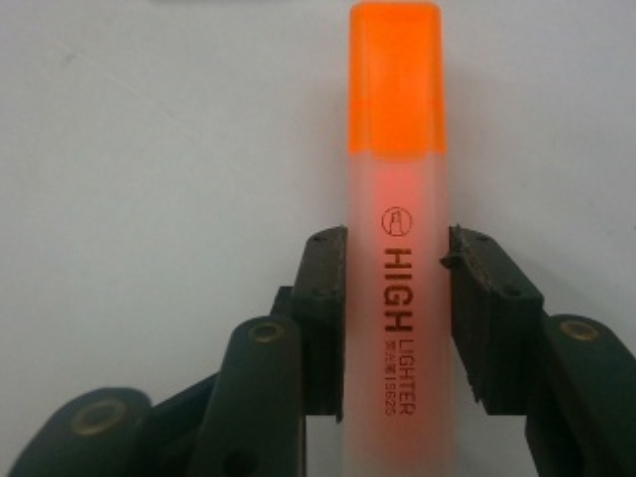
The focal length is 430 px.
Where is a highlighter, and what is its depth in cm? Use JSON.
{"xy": [396, 150], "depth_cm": 9.1}
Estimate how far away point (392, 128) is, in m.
0.091
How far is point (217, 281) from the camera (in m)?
0.129
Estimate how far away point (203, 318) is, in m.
0.127
